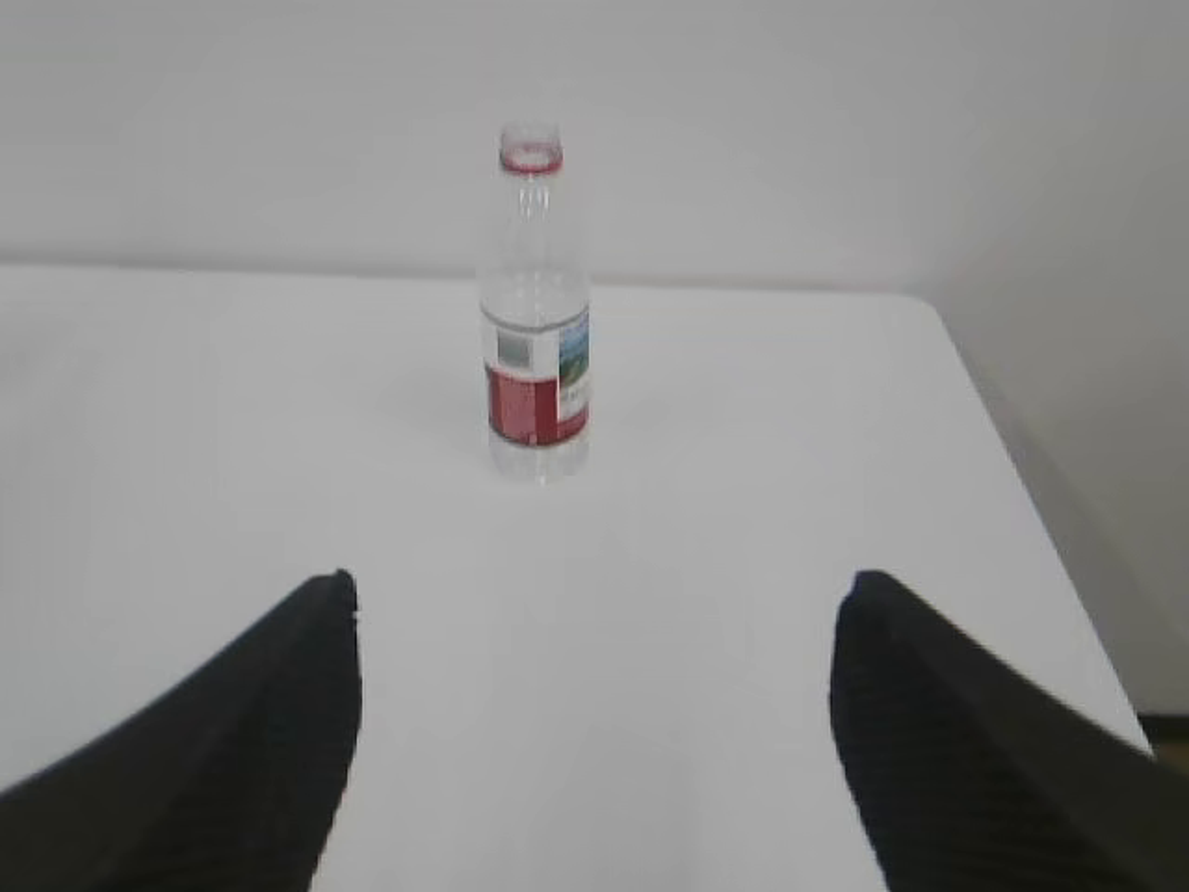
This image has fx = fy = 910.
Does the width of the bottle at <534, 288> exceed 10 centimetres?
No.
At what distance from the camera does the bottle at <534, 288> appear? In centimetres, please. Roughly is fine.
48
